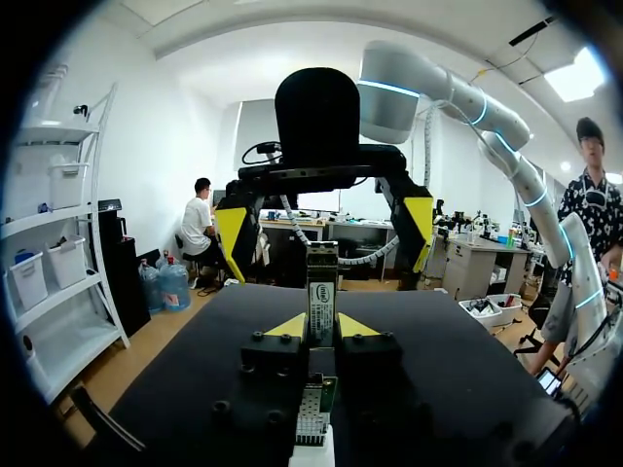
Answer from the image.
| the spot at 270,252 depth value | 243cm |
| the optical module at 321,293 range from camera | 10cm |
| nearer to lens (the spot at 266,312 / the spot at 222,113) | the spot at 266,312 |
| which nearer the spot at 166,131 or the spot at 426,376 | the spot at 426,376 |
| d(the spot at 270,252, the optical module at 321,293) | 242cm |
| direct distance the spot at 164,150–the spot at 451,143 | 390cm |
